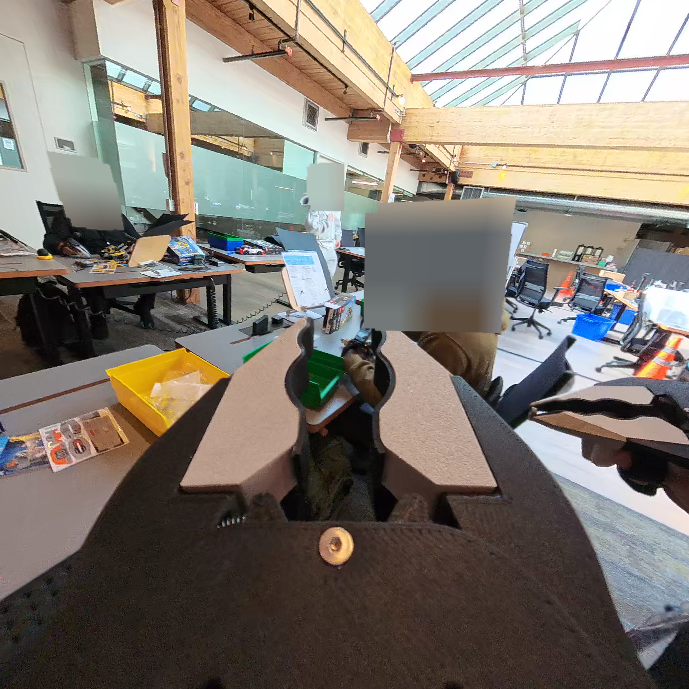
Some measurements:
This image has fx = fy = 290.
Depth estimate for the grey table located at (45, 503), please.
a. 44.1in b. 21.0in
b
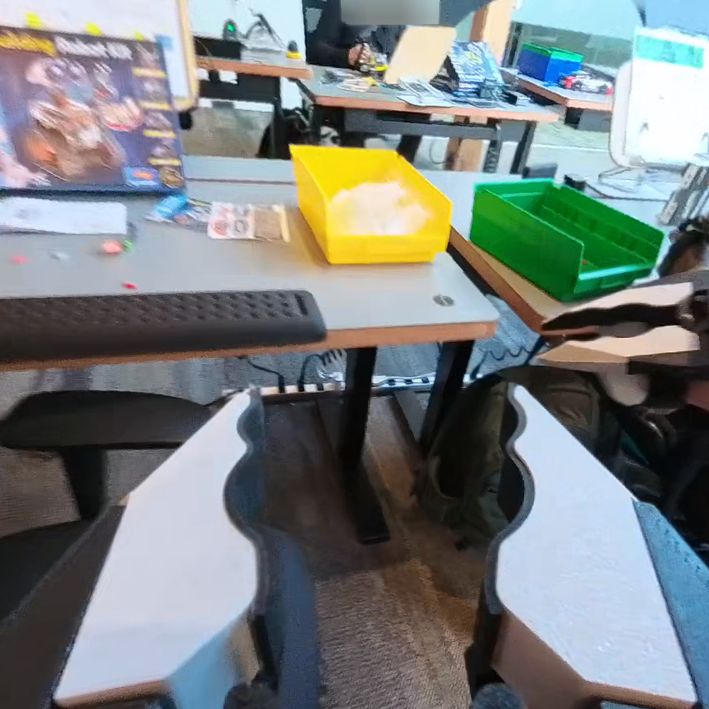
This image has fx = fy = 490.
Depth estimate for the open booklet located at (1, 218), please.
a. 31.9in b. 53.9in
a
